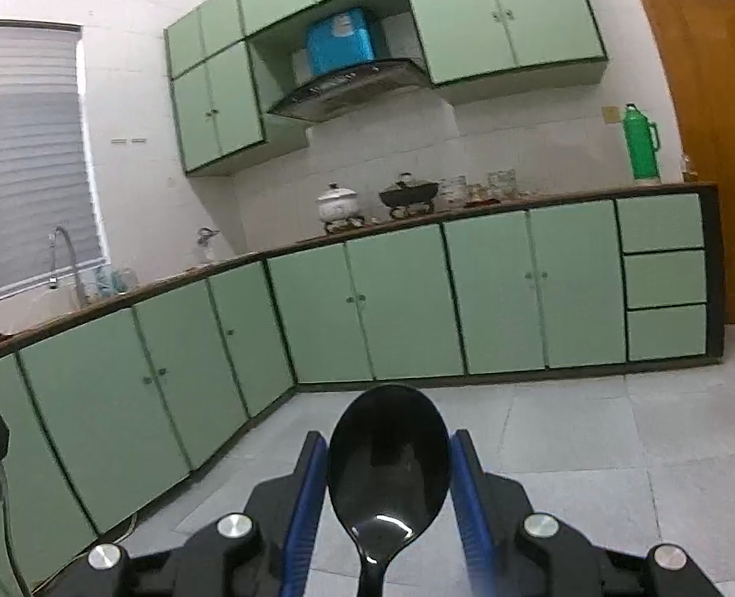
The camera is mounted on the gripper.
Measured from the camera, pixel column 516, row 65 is 1.60 m away.
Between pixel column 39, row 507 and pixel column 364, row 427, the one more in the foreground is pixel column 364, row 427.
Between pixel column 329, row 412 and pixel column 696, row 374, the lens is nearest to pixel column 696, row 374.
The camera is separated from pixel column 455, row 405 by 1.79 m.
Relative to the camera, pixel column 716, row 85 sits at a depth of 1.54 m.
